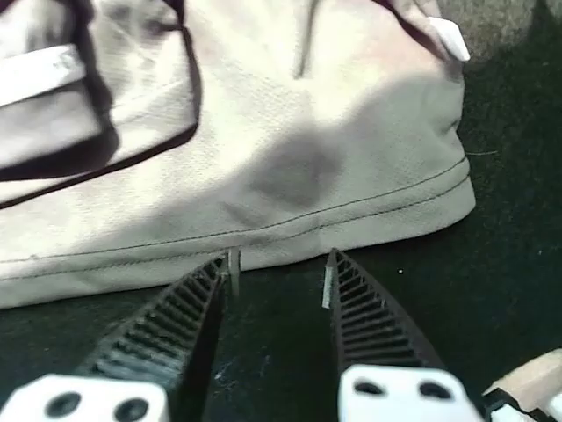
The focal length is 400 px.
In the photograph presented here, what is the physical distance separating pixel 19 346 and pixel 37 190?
65 mm

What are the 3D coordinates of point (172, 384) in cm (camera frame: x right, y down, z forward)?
(-1.9, 3.5, 7.8)

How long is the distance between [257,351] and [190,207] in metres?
0.068

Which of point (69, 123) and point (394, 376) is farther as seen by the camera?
point (69, 123)

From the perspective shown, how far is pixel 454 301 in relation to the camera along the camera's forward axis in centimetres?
17.1

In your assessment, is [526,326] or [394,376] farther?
[526,326]

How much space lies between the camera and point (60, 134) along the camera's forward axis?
0.147 meters

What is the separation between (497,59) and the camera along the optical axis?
0.529 feet

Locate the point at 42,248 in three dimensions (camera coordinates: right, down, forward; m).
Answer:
(-0.089, 0.017, 0.155)

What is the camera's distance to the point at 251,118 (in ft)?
0.511

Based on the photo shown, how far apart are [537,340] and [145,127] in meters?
0.189

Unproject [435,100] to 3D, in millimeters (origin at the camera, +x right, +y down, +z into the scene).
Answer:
(64, -41, 157)

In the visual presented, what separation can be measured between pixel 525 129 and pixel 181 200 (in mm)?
143

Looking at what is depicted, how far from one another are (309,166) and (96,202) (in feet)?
0.278

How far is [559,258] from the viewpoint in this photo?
17.1 cm

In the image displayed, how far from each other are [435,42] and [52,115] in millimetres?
146

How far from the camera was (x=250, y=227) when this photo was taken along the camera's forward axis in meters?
0.159

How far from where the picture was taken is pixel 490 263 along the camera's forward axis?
170mm

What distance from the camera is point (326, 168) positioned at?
158mm

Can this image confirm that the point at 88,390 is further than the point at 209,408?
No

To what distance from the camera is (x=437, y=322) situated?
0.172 metres
